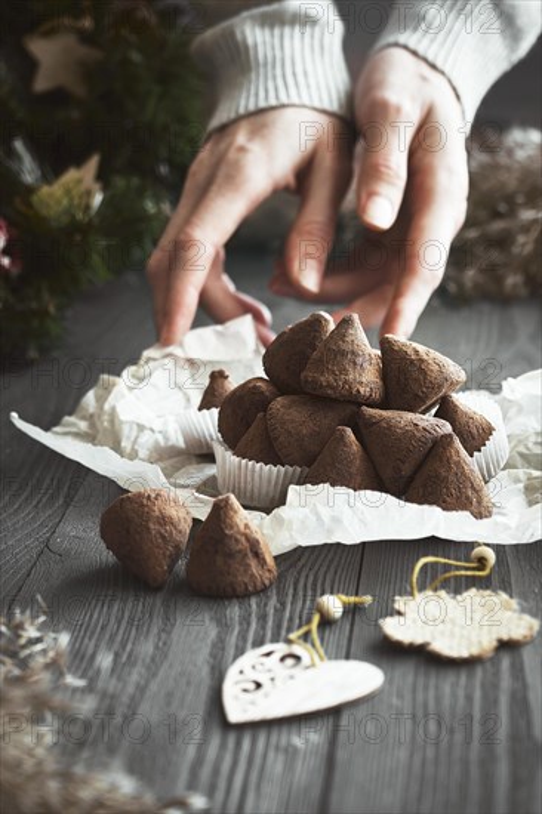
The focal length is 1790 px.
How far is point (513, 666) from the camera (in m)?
0.532
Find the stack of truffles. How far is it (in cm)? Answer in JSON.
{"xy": [360, 416], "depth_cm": 62.6}
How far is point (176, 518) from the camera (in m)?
0.598
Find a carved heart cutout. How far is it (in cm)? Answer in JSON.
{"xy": [292, 684], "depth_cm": 52.2}
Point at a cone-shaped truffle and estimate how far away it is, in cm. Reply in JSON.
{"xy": [230, 554], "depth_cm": 57.6}
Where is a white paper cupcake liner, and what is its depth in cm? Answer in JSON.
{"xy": [253, 478], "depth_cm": 64.2}
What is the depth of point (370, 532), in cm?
60.1
